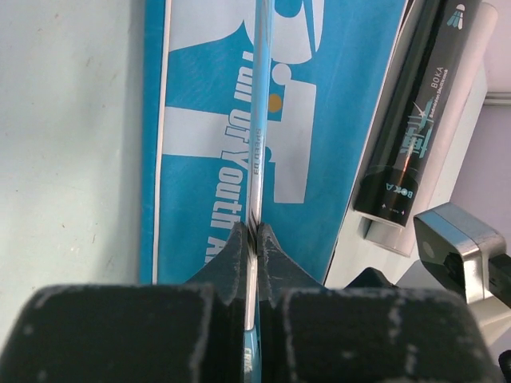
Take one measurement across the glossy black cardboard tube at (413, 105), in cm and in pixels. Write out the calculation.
True size ≈ 6.4 cm
Edge pixels: (392, 98), (441, 115)
Size in pixels = √((441 − 392)² + (115 − 98)²) = 52 px
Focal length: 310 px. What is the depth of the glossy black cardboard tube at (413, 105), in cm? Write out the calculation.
Depth = focal length × true size / size in pixels = 310 × 6.4 / 52 = 38.2 cm
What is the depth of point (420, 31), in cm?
40.0
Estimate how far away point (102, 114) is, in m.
0.175
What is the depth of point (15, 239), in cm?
16.0
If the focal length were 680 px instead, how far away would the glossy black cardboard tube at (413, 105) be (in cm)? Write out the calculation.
Depth = focal length × true size / size in pixels = 680 × 6.4 / 52 = 83.7 cm
